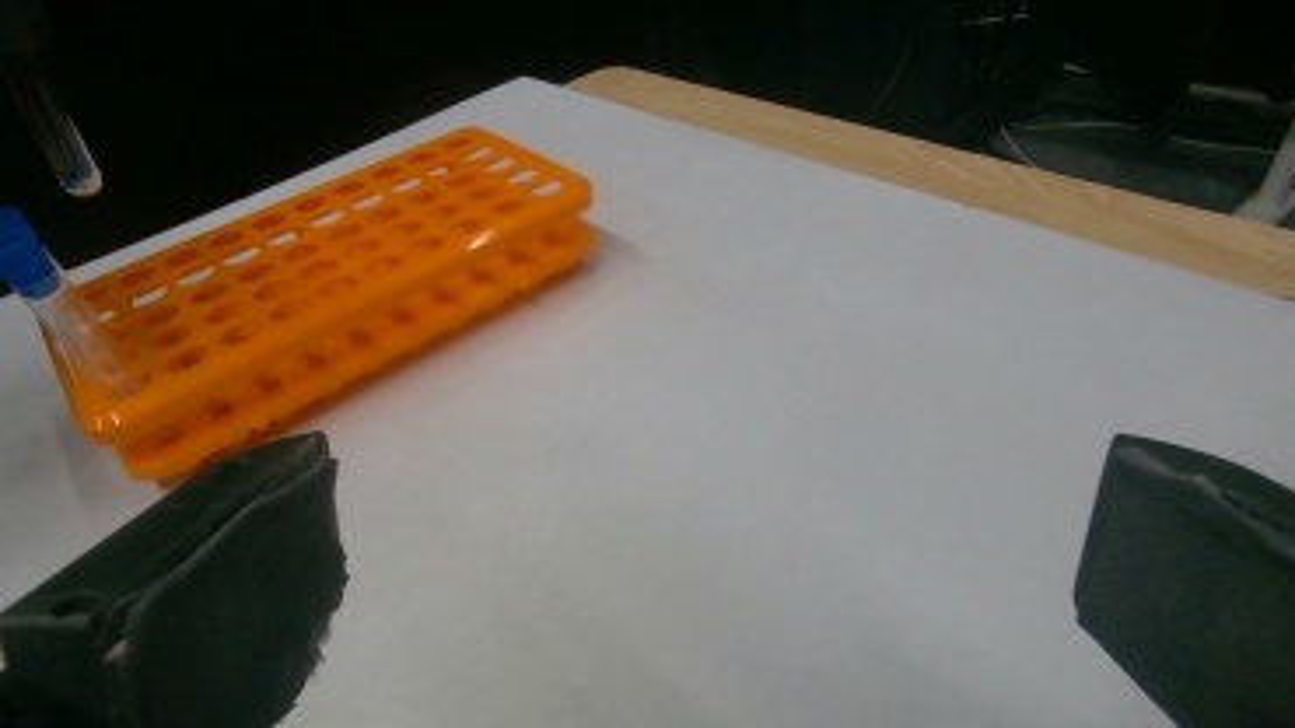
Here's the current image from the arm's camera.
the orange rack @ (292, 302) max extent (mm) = 238
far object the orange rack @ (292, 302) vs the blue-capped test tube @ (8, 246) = orange rack
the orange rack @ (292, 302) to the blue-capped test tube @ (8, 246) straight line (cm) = 10.0
